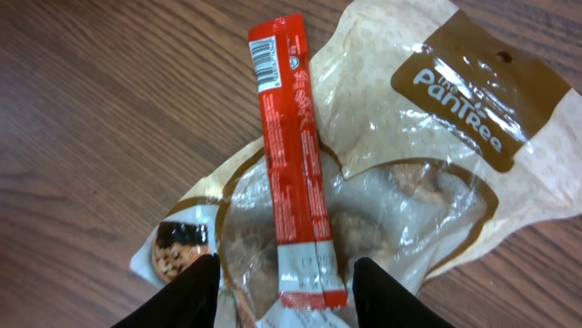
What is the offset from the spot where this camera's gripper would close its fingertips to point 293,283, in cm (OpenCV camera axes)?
(0.3, 2.5, 5.0)

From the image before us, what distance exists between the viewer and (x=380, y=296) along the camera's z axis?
0.069 metres

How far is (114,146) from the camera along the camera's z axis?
20.2cm

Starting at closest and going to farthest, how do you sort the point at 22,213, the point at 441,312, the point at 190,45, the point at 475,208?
the point at 475,208, the point at 441,312, the point at 190,45, the point at 22,213

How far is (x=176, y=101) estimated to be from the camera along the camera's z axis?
19.1cm

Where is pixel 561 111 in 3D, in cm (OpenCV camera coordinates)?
(13.4, -2.5, 14.3)

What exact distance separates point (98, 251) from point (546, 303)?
28.0 cm

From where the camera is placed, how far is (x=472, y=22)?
0.158 metres

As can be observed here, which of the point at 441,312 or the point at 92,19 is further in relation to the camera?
the point at 92,19

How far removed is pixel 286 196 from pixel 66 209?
0.172 meters

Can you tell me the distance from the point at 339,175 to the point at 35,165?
8.72 inches

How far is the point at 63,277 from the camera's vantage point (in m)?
0.215

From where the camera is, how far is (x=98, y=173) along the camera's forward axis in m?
0.205

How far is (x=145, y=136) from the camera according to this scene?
0.197 meters

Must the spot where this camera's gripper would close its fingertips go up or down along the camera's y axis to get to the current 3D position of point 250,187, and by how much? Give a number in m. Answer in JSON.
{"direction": "up", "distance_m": 0.021}

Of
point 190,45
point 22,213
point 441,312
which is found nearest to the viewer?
point 441,312

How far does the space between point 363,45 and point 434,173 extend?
0.074 meters

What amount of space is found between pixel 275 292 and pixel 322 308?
2.6 cm

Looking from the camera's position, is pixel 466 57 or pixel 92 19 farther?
pixel 92 19

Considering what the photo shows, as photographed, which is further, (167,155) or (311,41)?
(167,155)

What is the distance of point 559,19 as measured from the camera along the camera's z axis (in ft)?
0.496

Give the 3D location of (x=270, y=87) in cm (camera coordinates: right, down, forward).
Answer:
(-1.0, -4.1, 16.1)

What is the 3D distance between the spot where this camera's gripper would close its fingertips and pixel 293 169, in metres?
0.064

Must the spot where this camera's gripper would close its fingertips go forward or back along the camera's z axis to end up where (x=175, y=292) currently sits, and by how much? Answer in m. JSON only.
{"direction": "back", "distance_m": 0.028}

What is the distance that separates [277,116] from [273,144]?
0.015m

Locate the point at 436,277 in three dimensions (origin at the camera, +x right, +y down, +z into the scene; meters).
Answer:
(0.085, 0.066, 0.168)

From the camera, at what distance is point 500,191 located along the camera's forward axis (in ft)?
0.452
